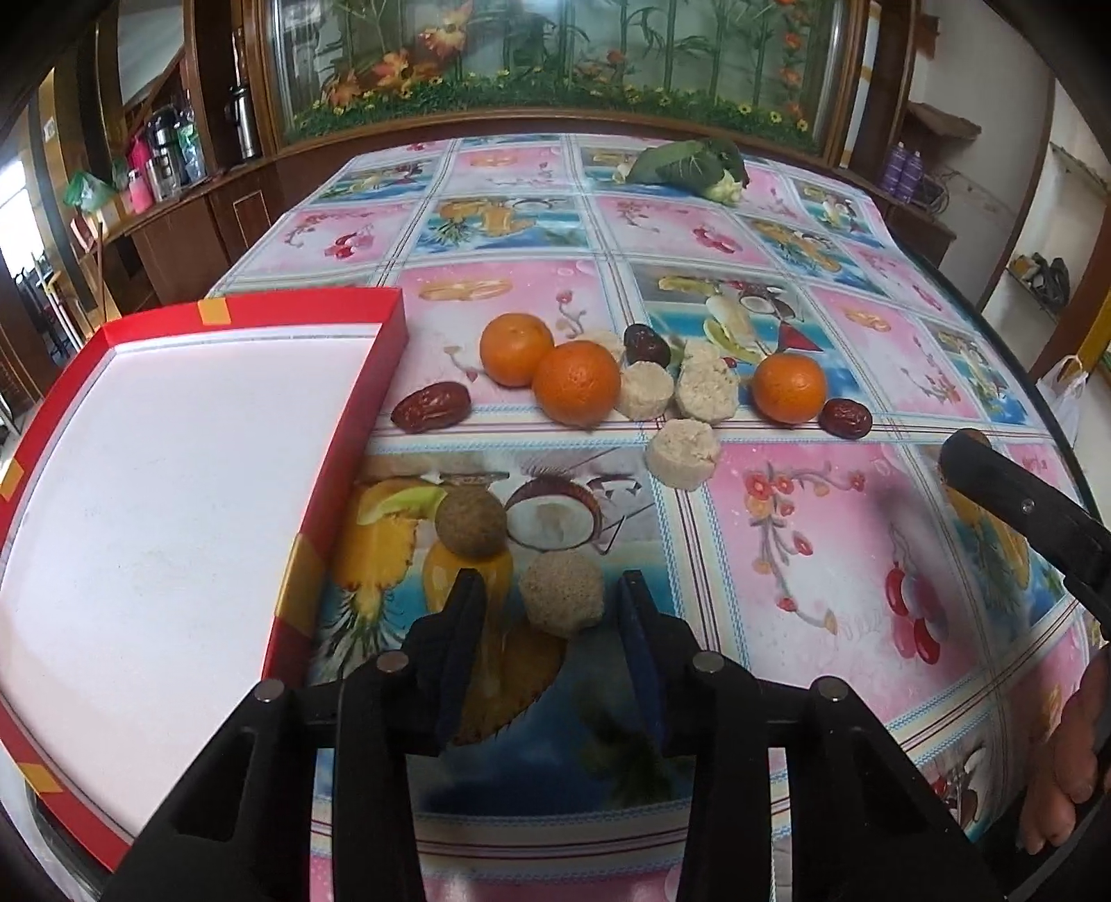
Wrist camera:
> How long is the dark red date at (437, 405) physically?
Approx. 3.2cm.
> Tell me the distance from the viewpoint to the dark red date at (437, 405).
Approx. 16.1cm.
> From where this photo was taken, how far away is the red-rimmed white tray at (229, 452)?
Approx. 14.7cm.
